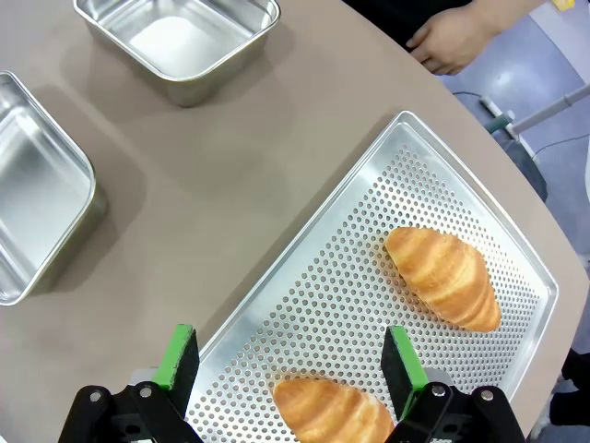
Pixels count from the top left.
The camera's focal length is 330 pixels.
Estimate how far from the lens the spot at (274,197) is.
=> 27.6 centimeters
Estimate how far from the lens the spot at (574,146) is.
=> 166.1 centimeters
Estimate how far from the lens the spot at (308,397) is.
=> 22.4 centimeters
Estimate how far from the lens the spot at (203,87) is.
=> 24.3 centimeters
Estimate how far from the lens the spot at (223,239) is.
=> 26.3 centimeters
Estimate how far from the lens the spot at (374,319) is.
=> 27.7 centimeters
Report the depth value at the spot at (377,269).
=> 28.5 centimeters
